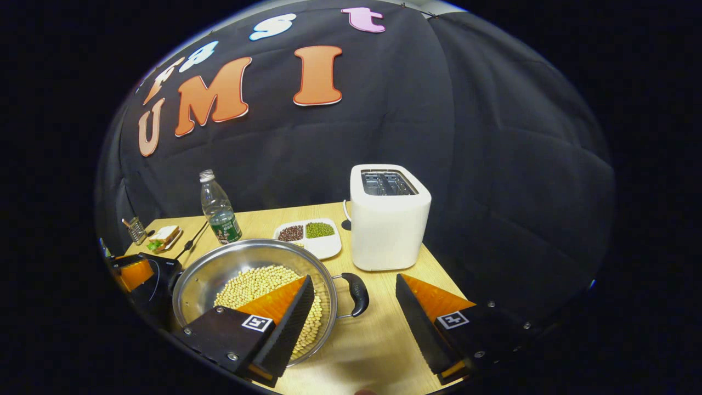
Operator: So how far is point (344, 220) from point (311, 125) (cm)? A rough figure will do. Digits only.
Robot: 35
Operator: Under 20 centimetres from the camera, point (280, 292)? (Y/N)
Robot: Y.
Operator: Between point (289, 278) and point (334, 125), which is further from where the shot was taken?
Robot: point (334, 125)
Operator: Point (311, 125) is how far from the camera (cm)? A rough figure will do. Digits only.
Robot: 50
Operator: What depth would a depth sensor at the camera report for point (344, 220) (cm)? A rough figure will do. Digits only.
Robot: 44
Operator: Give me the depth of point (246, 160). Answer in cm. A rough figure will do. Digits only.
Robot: 50
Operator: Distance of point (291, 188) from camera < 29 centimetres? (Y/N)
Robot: N.
